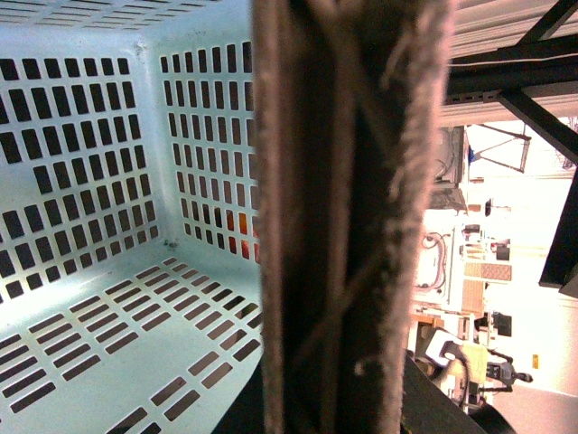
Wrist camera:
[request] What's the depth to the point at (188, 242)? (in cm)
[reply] 37cm.
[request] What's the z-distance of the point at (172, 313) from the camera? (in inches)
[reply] 12in.
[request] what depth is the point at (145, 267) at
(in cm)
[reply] 35cm.
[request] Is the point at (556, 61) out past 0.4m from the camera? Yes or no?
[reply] Yes.
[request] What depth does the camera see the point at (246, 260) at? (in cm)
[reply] 34cm.
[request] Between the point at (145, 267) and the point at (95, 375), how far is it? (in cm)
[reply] 12cm.
